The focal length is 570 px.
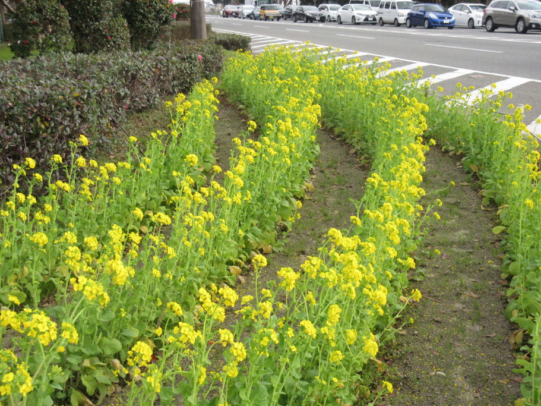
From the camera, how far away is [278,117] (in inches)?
285

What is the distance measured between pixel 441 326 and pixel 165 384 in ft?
6.53

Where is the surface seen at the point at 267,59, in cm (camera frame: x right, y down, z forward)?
(-6, -276, 1099)

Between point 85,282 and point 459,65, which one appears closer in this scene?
point 85,282

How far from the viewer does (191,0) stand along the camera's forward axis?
1395cm

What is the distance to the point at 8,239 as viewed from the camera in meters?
4.15

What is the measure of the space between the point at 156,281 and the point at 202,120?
10.6ft

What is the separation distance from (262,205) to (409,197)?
4.24 feet

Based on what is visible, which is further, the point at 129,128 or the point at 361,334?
the point at 129,128

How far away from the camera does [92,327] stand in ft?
9.75

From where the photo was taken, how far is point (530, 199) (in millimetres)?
4765

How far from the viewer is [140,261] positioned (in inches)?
188

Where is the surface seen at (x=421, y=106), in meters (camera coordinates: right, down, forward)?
(1.89, -1.21, 7.17)

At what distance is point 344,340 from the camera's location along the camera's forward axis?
10.5ft

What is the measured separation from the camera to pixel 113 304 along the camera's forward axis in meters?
3.18

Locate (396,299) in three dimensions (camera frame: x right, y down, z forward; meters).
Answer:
(0.89, 0.69, 4.07)

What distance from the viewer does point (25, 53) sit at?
9.74 m

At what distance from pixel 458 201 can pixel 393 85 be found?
345cm

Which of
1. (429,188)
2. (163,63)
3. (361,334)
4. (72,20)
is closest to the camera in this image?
(361,334)

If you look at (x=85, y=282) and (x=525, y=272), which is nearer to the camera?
(x=85, y=282)

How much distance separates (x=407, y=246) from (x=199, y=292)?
2.44 meters

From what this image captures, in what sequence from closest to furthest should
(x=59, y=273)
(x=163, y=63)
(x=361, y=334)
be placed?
(x=361, y=334) → (x=59, y=273) → (x=163, y=63)

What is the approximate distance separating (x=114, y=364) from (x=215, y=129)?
18.0ft
